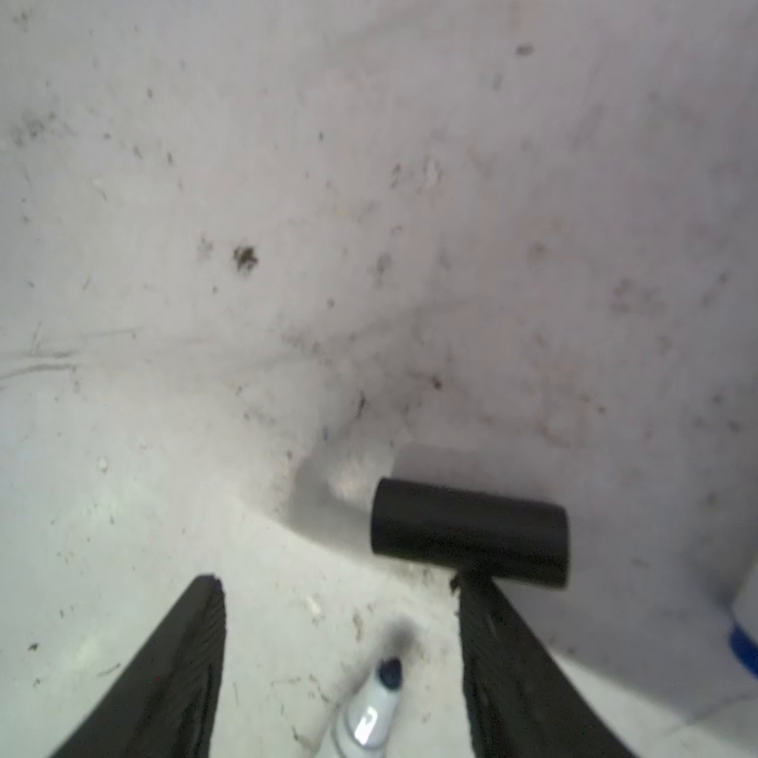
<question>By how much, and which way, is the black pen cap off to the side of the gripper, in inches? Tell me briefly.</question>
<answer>Estimate: 1 inch right.</answer>
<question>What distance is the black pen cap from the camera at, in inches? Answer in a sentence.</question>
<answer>The depth is 3 inches.</answer>
